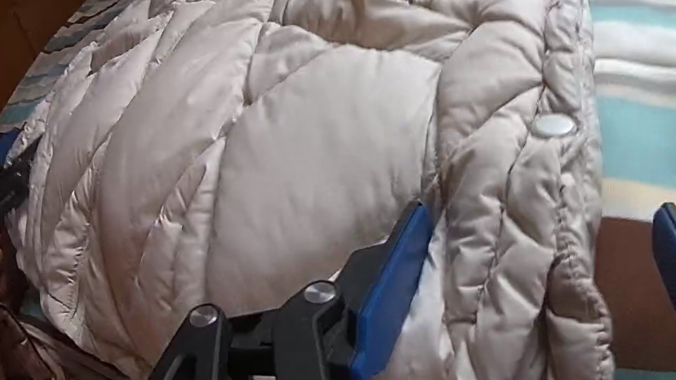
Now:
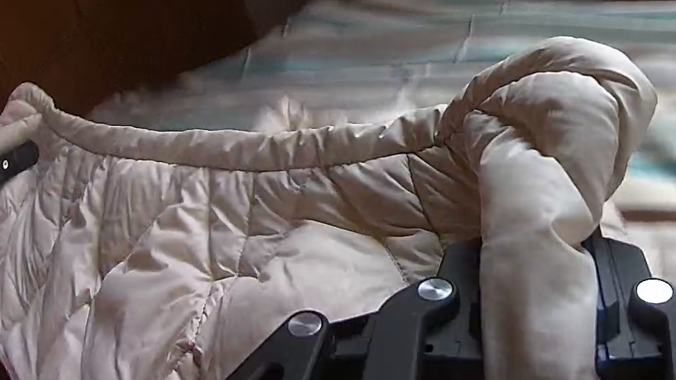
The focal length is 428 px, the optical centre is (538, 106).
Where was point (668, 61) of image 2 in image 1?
out of view
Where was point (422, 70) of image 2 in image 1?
out of view
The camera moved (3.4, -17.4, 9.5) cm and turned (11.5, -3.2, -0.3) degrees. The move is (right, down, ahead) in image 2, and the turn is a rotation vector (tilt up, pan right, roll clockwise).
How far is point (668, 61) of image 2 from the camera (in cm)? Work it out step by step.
In image 1: out of view, so can't triangulate
Depth by eye ~ 41.8 cm
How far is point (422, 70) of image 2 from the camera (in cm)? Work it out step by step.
In image 1: out of view, so can't triangulate
Depth by eye ~ 49.3 cm
